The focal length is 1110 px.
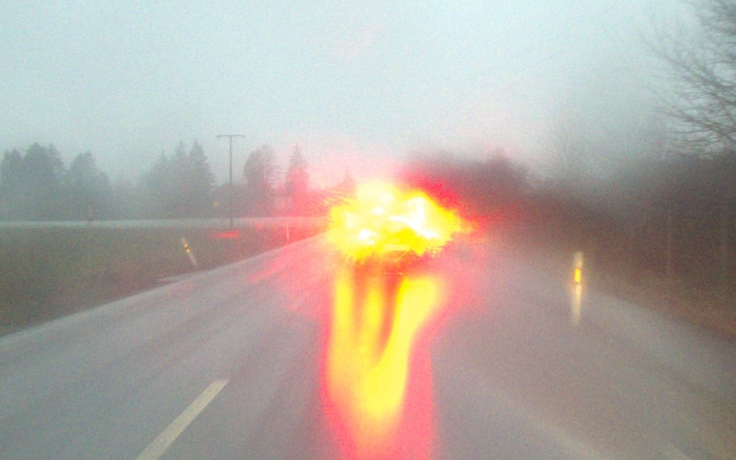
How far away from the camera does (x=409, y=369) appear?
22383 millimetres

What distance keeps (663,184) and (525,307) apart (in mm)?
12255

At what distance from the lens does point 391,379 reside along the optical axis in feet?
73.2

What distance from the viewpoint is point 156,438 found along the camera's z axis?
7581mm

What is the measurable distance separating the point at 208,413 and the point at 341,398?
4.04 ft

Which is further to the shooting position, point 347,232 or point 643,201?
point 643,201

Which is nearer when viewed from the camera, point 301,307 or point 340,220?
point 301,307

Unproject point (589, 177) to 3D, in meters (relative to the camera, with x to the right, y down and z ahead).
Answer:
(11.77, -2.67, 58.82)

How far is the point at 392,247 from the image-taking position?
22483mm

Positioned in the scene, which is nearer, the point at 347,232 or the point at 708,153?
the point at 347,232

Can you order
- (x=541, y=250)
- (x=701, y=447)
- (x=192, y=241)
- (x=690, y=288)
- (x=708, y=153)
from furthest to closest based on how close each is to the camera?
1. (x=192, y=241)
2. (x=708, y=153)
3. (x=690, y=288)
4. (x=541, y=250)
5. (x=701, y=447)

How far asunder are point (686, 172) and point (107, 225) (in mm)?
17465

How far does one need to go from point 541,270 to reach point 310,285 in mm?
7233

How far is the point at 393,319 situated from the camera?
22649mm

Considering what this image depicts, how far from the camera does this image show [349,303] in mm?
22429

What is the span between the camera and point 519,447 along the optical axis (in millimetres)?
7442

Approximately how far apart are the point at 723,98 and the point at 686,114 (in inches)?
57.7

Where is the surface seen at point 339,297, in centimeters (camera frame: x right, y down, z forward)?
(-57, 130, 2254)

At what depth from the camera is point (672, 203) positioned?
30.4m

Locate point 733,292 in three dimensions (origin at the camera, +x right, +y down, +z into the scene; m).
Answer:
(8.25, 1.34, 24.83)

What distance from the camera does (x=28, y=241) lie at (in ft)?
93.4

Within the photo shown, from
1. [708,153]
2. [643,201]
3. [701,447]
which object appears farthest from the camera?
[643,201]

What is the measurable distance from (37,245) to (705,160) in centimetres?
1734
